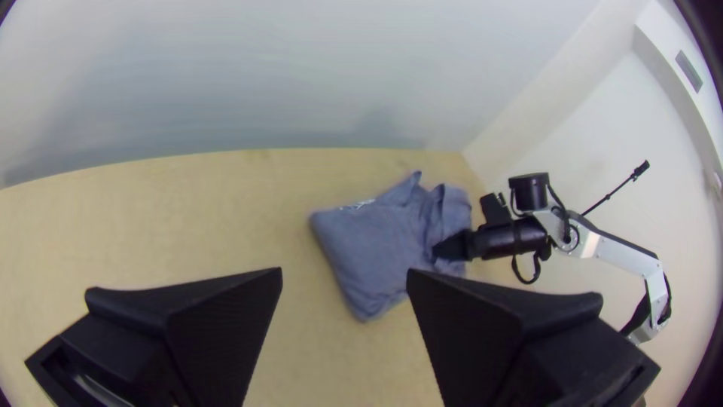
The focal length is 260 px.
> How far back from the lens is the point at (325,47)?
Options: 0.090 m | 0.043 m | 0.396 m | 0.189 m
0.396 m
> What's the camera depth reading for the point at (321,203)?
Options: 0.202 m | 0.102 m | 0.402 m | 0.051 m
0.402 m
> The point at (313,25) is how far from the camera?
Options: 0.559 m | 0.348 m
0.348 m
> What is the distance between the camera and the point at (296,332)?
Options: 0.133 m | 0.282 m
0.282 m
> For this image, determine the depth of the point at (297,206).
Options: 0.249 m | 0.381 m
0.381 m
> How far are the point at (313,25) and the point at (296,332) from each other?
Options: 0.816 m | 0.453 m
0.453 m
